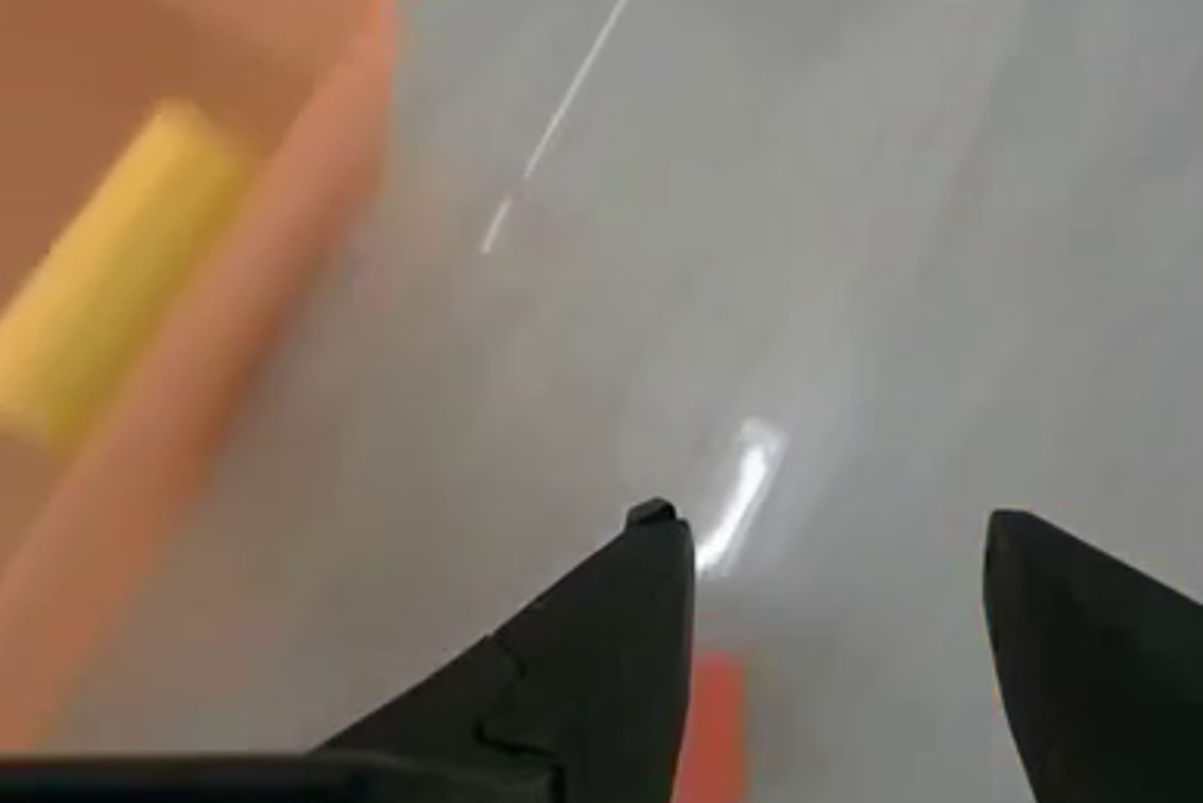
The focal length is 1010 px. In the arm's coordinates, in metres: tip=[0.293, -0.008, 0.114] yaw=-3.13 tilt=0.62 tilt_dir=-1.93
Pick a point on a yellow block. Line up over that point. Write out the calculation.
Yellow block: pixel (51, 364)
Going straight down, the gripper lands at: (660, 581)
Gap right in the picture: about -0.119 m
Gap up in the picture: about 0.037 m
Picture right, in the arm's axes = (cos(yaw), sin(yaw)) = (cos(-3.13), sin(-3.13)) = (-1.000, -0.012)
Picture up, in the arm's axes = (-sin(yaw), cos(yaw)) = (0.012, -1.000)
Move = gap right * picture right + gap up * picture up = -0.119 * (-1.000, -0.012) + 0.037 * (0.012, -1.000) = (0.119, -0.036) m
New position = tip + move = (0.293, -0.008) + (0.119, -0.036) = (0.412, -0.044) m
Distance to move = sqrt(0.119^2 + (-0.036)^2) = 0.124 m
Already lined up (within 0.02 m)? 0.124 >= 0.02, so no
